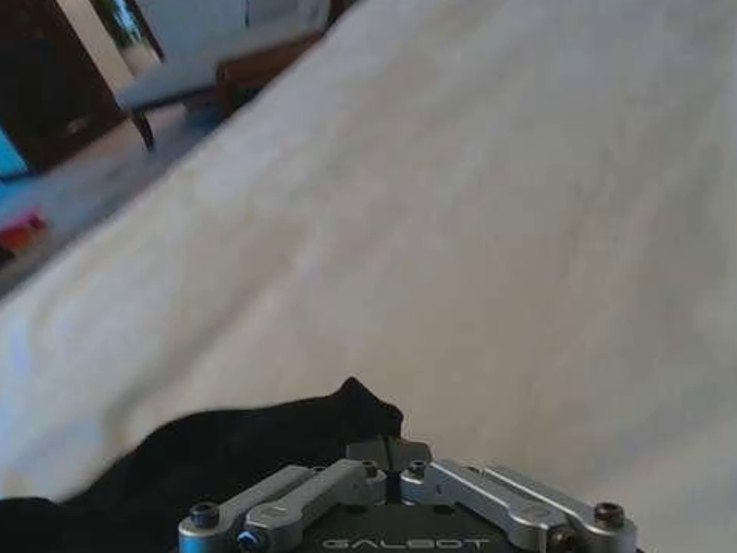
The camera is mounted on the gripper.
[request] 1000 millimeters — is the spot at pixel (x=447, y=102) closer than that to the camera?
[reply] Yes
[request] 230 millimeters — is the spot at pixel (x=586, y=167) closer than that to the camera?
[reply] No
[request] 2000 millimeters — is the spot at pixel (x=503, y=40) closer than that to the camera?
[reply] Yes
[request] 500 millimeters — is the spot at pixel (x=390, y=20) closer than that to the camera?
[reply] No
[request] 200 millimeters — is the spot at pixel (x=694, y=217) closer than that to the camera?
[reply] No
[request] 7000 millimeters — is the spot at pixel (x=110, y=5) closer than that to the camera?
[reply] Yes
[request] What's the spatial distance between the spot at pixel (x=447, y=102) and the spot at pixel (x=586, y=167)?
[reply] 230 millimeters
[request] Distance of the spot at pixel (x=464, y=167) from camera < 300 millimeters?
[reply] No
